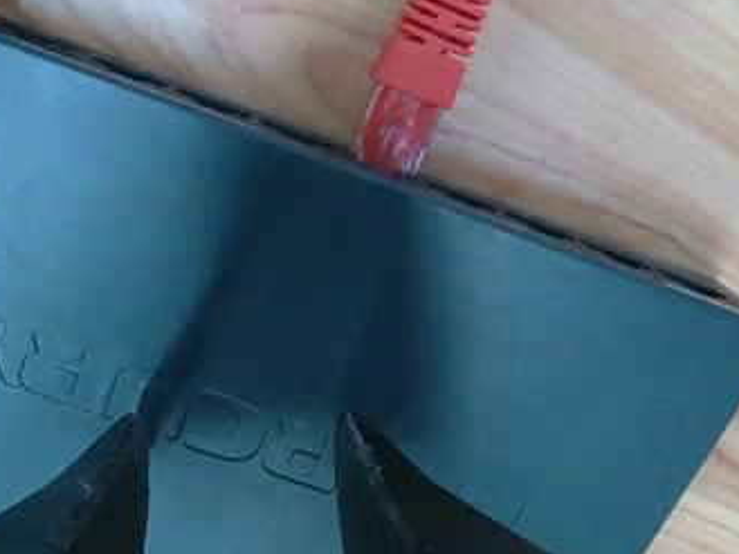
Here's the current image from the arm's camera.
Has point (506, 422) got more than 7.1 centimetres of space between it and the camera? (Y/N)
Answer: Y
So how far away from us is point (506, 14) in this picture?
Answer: 15.3 centimetres
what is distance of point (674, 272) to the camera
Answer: 17.1 centimetres
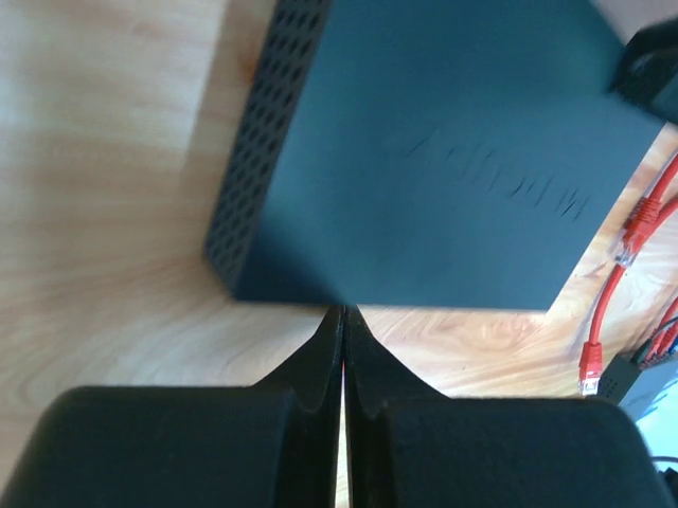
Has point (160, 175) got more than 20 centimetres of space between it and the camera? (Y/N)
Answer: N
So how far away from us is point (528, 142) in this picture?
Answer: 12.4 centimetres
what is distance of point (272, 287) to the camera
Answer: 10.4 centimetres
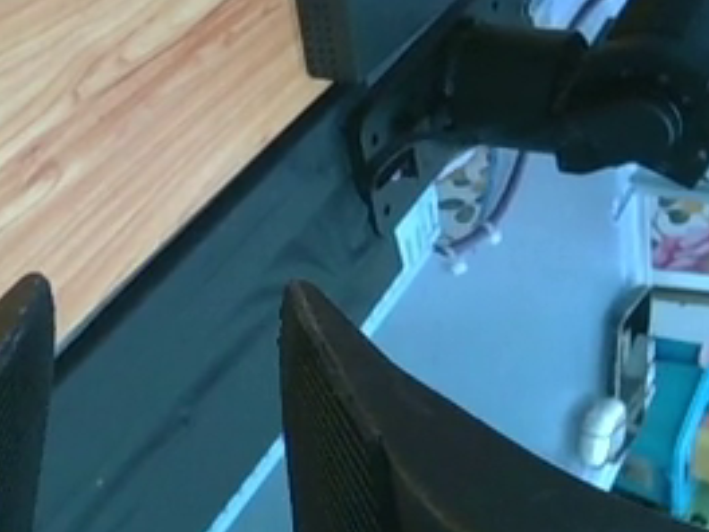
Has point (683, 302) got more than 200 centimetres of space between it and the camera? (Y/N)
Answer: N
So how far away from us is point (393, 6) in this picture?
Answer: 45.6 centimetres
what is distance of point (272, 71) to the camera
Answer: 42.8 centimetres
